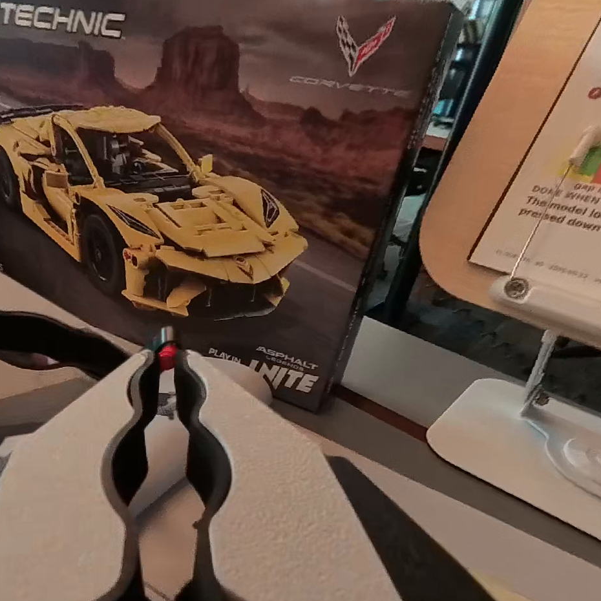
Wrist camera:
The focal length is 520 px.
**Tell me if the point at x=399, y=357 is beyond 25 cm from the camera.**
Yep.

**Tell me if the point at x=94, y=132 is beyond 90 cm from the camera.**
Nope.

**Tell me if the point at x=20, y=155 is beyond 21 cm from the camera.**
Yep.

